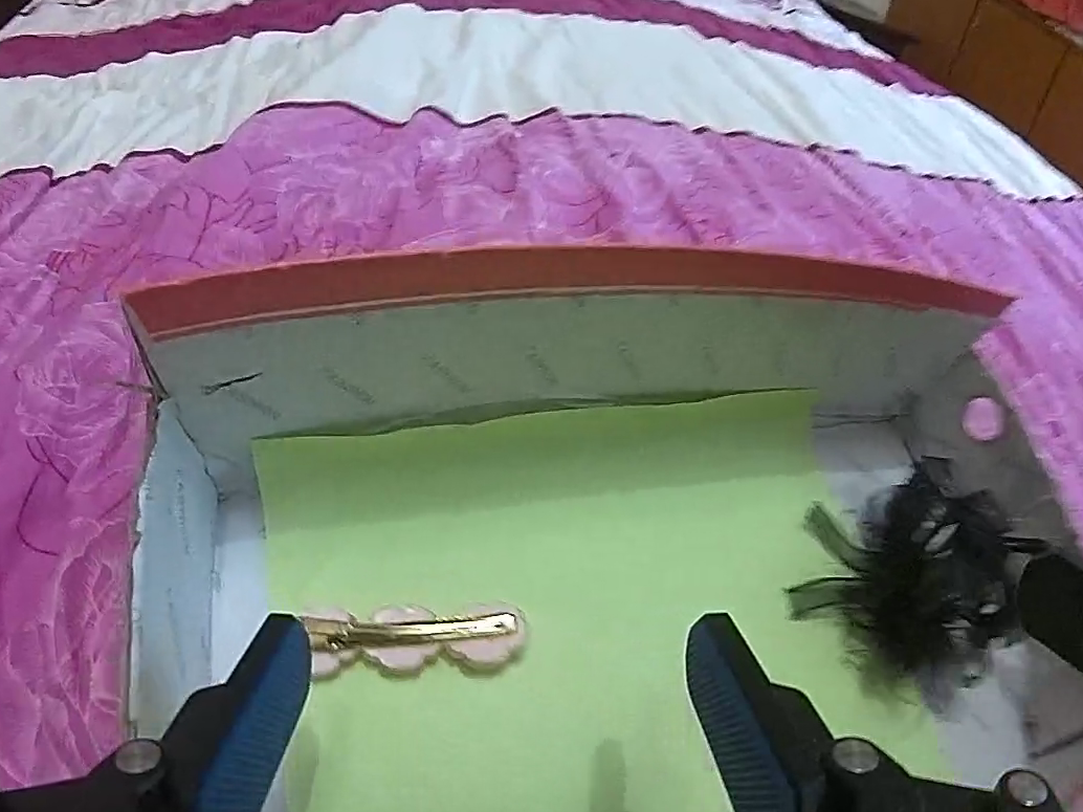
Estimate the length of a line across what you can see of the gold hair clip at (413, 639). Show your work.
True size ≈ 1.7 cm
Endpoints: (412, 606), (415, 671)
Size in the image = √((415 - 412)² + (671 - 606)²) = 65 px
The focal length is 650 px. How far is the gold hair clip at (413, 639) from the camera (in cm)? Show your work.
Depth = focal length × true size / size in the image = 650 × 1.7 / 65 = 17.0 cm
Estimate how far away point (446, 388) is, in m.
0.176
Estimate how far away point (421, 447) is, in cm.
18.6
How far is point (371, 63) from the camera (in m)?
0.384
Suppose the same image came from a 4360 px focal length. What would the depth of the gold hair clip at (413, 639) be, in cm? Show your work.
Depth = focal length × true size / size in the image = 4360 × 1.7 / 65 = 114.0 cm
